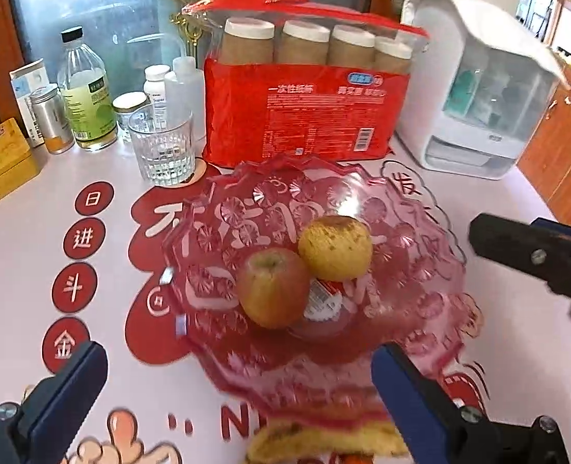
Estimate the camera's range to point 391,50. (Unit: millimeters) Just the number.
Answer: 362
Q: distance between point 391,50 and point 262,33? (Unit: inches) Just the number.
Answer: 7.1
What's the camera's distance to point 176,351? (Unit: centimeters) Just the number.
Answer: 26.0
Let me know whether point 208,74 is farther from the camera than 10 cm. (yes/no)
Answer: yes
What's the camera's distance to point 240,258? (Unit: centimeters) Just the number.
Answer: 31.3
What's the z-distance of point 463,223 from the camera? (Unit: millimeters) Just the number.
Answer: 433
